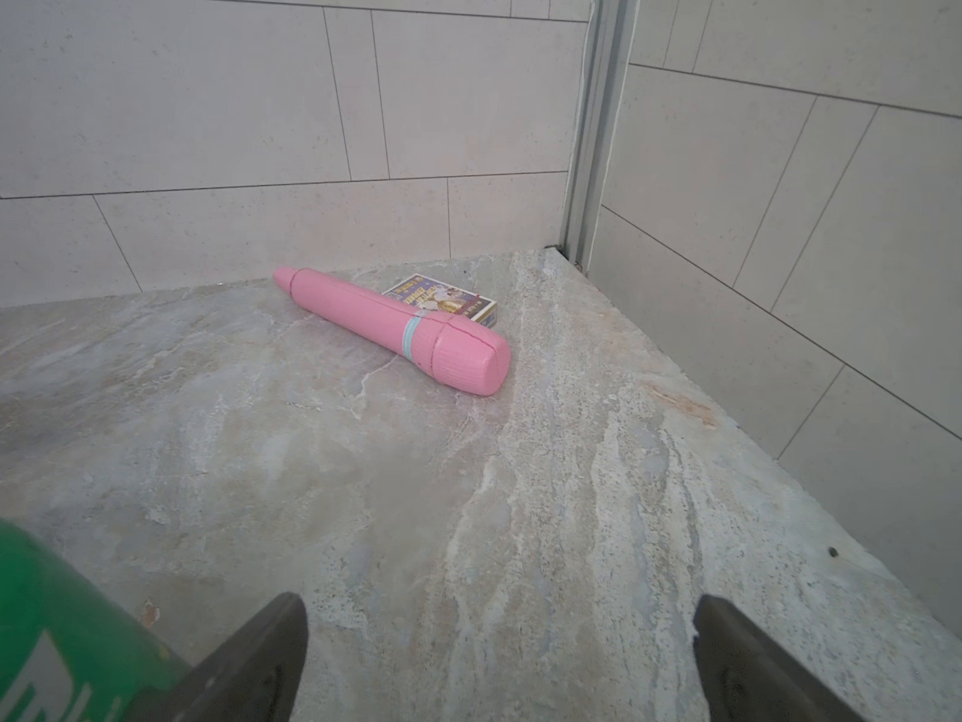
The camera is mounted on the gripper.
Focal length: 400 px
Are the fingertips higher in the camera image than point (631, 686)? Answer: Yes
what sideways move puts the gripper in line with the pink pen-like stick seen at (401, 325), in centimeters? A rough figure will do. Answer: 7 cm to the left
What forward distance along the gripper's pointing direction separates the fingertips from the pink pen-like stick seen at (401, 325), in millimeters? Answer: 206 mm
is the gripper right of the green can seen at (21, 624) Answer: Yes
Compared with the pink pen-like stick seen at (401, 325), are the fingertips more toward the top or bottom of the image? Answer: Bottom
